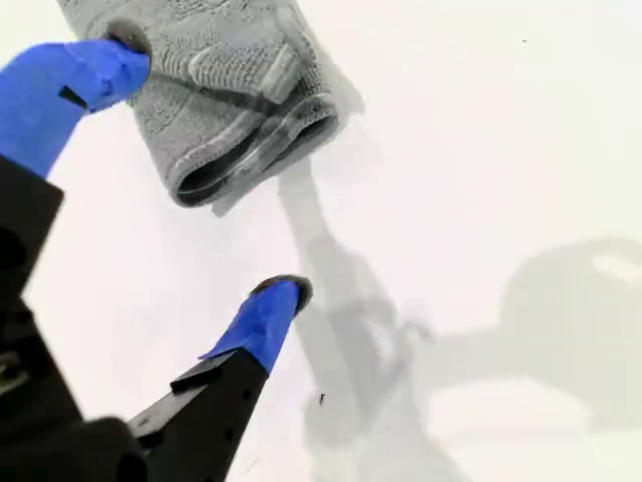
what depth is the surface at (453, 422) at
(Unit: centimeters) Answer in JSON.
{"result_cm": 16.7}
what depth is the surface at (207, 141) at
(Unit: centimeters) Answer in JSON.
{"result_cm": 16.8}
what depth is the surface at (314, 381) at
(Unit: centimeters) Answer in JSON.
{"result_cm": 19.2}
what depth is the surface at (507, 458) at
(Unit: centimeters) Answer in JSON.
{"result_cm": 15.9}
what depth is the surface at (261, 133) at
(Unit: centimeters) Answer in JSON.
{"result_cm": 16.9}
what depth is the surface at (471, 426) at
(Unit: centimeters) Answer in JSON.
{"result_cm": 16.4}
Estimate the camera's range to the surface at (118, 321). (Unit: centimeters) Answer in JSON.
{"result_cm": 23.7}
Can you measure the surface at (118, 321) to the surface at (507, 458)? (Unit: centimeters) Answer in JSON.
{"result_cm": 19.1}
